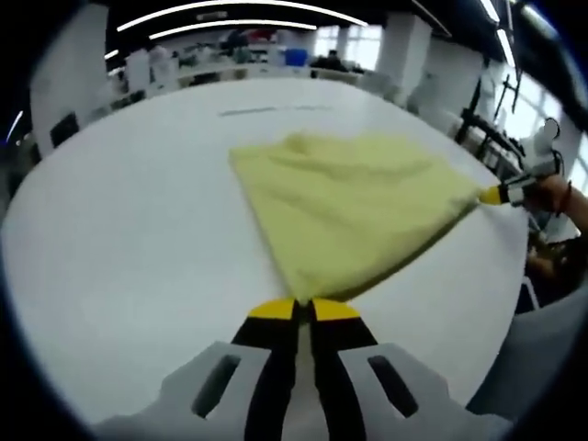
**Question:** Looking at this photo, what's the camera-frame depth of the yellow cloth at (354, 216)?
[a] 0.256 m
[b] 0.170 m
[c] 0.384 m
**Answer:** [b]

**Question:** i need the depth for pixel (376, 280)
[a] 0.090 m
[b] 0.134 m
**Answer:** [b]

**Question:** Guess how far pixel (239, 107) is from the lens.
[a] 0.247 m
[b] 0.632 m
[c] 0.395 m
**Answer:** [c]

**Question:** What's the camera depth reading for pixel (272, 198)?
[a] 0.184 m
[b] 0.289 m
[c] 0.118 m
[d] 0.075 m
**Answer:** [a]

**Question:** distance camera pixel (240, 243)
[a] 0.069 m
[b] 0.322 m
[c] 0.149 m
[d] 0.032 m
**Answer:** [c]

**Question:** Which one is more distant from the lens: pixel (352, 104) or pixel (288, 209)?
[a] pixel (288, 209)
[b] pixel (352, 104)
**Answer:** [b]

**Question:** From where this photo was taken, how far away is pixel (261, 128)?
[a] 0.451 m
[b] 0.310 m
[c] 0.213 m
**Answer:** [b]

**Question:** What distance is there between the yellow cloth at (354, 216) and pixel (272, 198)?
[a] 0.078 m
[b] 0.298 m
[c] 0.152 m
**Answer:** [a]

